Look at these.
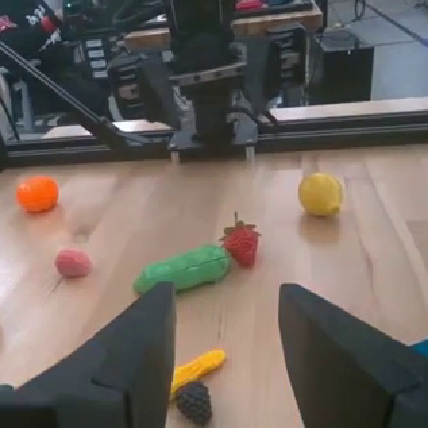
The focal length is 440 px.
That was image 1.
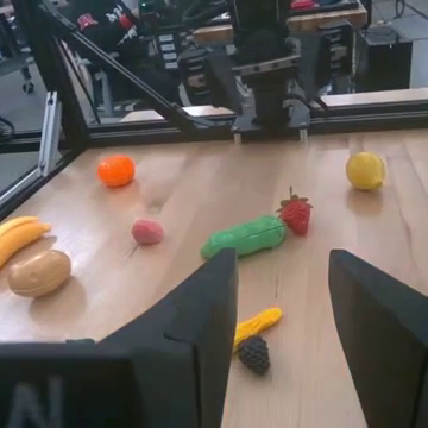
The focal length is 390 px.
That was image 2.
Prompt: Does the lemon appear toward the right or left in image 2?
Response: right

